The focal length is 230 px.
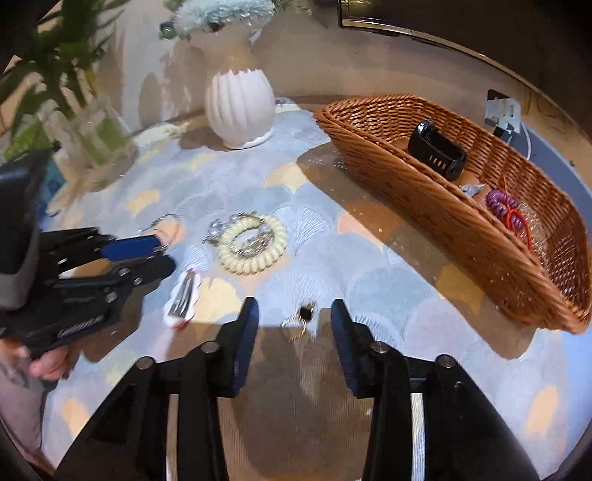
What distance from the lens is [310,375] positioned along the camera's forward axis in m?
0.115

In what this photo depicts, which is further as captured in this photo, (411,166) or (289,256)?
(289,256)

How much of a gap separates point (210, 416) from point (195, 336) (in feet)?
0.330

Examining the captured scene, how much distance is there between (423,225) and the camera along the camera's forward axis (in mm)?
167

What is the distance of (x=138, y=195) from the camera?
0.830ft

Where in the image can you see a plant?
(93, 137)

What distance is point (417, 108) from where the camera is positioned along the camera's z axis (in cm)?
23.3

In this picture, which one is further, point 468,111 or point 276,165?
point 468,111

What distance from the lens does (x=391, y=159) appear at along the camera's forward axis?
0.130 metres

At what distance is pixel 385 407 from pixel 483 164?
28.1 cm

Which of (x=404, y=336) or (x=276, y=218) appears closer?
(x=404, y=336)

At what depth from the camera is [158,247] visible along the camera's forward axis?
0.596 feet

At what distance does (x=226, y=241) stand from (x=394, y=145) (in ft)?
0.723

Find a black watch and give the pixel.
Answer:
(437,150)

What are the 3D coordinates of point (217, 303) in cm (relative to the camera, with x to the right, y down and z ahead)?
(-5.5, 4.0, 15.0)

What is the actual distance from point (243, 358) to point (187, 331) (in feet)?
0.256

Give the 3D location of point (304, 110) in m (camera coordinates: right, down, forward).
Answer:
(0.015, -0.215, 0.316)

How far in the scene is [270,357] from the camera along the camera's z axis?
0.124m

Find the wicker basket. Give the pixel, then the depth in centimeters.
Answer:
[425, 192], 11.8 centimeters

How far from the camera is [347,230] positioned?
0.178 m

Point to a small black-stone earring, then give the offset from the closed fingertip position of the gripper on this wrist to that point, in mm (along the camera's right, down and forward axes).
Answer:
(301, 318), offset (3, 9, 9)
